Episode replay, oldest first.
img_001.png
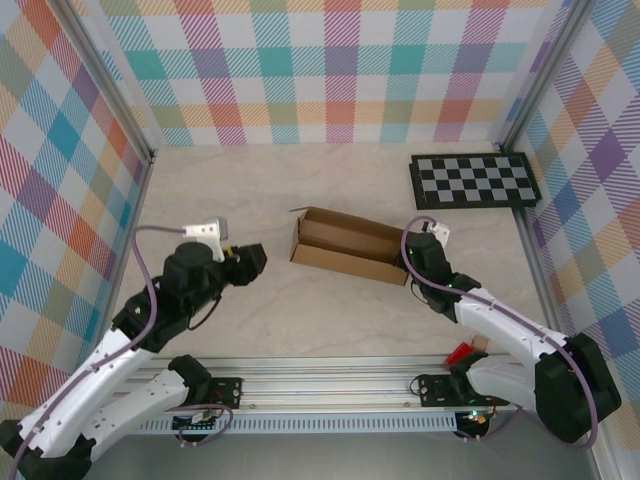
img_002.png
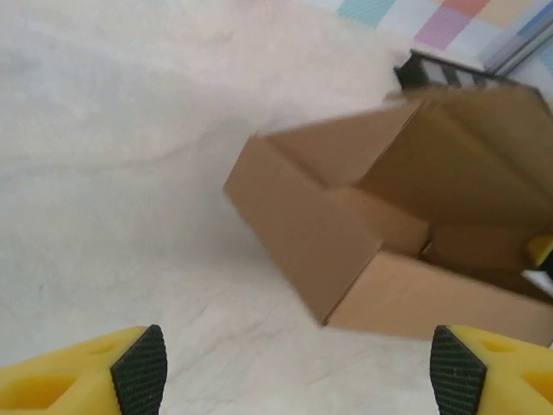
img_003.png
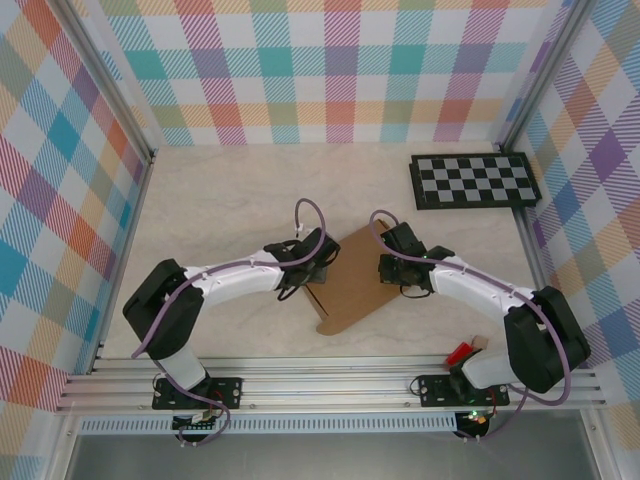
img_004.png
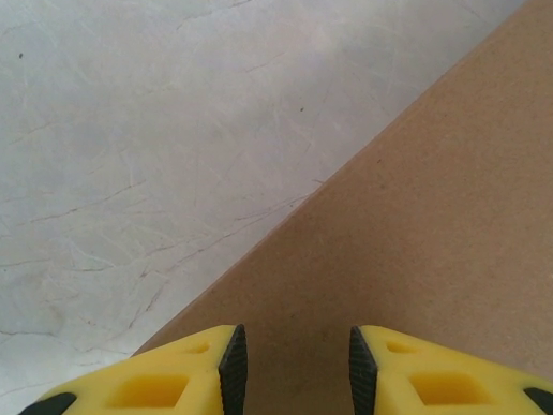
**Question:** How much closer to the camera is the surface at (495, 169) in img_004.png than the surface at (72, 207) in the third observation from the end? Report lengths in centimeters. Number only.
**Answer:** 24.2

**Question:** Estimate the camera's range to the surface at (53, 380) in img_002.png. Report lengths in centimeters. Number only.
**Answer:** 7.2

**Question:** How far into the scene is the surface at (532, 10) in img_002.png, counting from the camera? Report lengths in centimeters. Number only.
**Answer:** 74.8

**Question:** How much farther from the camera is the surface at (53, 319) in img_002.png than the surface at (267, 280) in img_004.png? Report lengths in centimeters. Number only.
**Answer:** 19.9

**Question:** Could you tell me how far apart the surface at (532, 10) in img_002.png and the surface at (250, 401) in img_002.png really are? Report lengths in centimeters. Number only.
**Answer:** 83.2

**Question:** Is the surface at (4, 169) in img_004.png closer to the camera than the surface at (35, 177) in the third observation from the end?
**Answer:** Yes.

